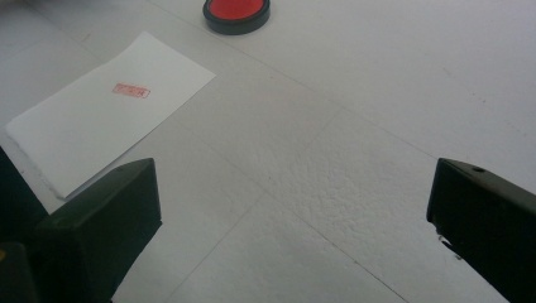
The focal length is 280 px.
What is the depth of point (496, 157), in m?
0.184
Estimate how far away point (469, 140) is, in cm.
19.2
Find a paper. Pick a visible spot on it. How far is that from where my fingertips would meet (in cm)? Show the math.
Where the fingertips would meet: pixel (289, 167), depth ≈ 11.2 cm
Paper: pixel (73, 133), depth ≈ 22.1 cm
Forward = object depth - fingertip depth = 22.1 - 11.2 = 10.9 cm
Right of the fingertips ≈ -16.5 cm
Down from the fingertips ≈ -2.1 cm
Straight-line distance = √(forward² + right² + down²) = √(10.9² + (-16.5)² + (-2.1)²) = 19.9 cm
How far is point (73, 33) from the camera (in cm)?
29.2
